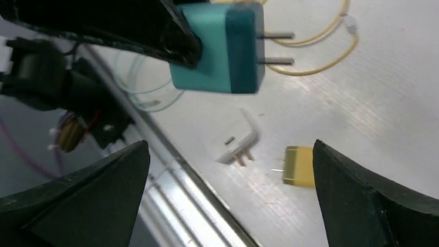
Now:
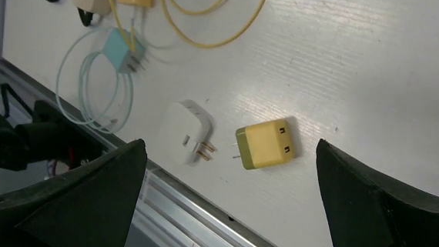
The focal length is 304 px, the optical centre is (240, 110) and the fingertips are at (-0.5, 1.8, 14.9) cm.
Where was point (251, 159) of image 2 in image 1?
[293, 175]
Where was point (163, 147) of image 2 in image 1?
[203, 140]
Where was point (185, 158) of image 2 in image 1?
[221, 156]
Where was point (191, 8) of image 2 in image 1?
[279, 37]
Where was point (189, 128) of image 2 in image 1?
[238, 131]
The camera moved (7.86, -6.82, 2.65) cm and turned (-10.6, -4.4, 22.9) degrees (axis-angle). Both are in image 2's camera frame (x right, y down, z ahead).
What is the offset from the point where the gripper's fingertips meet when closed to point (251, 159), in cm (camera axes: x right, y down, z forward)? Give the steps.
In image 1: (293, 175)
Lens distortion: small
Without the rotation = (293, 175) rotated by (10.6, 4.4, -22.9) degrees = (326, 90)
Disparity in x = 326 − 251 = 75 px
Pixels from centre = 326 − 240 = 86 px
Depth = (focal length × move right − pixels from centre × move ahead) ÷ disparity = (304 × 7.86 − 86 × 2.65) ÷ 75 = (2389.44 − 227.9) ÷ 75 = 2161.54 ÷ 75 = 28.8 cm
Right of the camera = (x − centre x) × depth ÷ focal length = (251 − 240) × 28.8 ÷ 304 = 1.0 cm
Down from the camera = (y − centre y) × depth ÷ focal length = (159 − 110) × 28.8 ÷ 304 = 4.6 cm
From the fingertips = (right, down, depth) − fingertips = (1.0, 4.6, 28.8) − (-0.5, 1.8, 14.9) = (1.5, 2.8, 13.9) cm
Is that point where the fingertips would close? no
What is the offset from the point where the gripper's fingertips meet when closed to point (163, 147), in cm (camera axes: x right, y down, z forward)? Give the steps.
In image 1: (203, 140)
Lens distortion: small
Without the rotation = (203, 140) rotated by (10.6, 4.4, -22.9) degrees = (229, 92)
Disparity in x = 229 − 163 = 66 px
Pixels from centre = 229 − 240 = -11 px
Depth = (focal length × move right − pixels from centre × move ahead) ÷ disparity = (304 × 7.86 − (-11) × 2.65) ÷ 66 = (2389.44 − (-29.15)) ÷ 66 = 2418.59 ÷ 66 = 36.6 cm
Right of the camera = (x − centre x) × depth ÷ focal length = (163 − 240) × 36.6 ÷ 304 = -9.3 cm
Down from the camera = (y − centre y) × depth ÷ focal length = (147 − 110) × 36.6 ÷ 304 = 4.5 cm
From the fingertips = (right, down, depth) − fingertips = (-9.3, 4.5, 36.6) − (-0.5, 1.8, 14.9) = (-8.8, 2.7, 21.7) cm
Is that point where the fingertips would close? no
